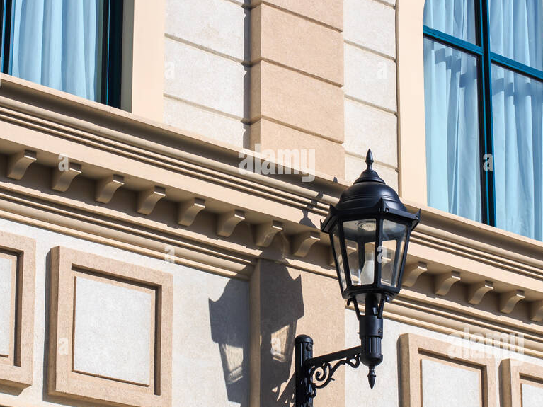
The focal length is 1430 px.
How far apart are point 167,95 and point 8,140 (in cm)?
163

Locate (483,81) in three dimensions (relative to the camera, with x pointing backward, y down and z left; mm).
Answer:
(-12261, -1049, -1819)

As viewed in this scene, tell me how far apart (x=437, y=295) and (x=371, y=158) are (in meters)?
1.39

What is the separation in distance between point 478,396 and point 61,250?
3.57 m

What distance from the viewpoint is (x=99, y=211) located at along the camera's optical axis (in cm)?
927

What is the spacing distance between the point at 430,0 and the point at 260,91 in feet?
8.21

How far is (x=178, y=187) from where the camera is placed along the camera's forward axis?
9.42m

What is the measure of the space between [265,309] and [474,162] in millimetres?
3008

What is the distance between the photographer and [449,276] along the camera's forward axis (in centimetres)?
1062

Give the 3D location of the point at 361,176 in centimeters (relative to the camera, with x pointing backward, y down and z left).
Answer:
(-969, -18, -61)

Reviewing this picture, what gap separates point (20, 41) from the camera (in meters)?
9.87

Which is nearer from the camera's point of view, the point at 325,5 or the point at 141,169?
the point at 141,169

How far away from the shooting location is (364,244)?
9343 mm

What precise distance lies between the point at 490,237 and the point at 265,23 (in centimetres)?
234

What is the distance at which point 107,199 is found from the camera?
30.5 feet

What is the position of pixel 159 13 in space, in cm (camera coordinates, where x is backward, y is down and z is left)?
(-1019, -135, 80)

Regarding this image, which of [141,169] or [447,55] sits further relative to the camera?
[447,55]

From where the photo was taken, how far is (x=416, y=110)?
11437 millimetres

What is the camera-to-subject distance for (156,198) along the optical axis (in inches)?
370

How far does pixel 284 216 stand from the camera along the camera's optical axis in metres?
9.85
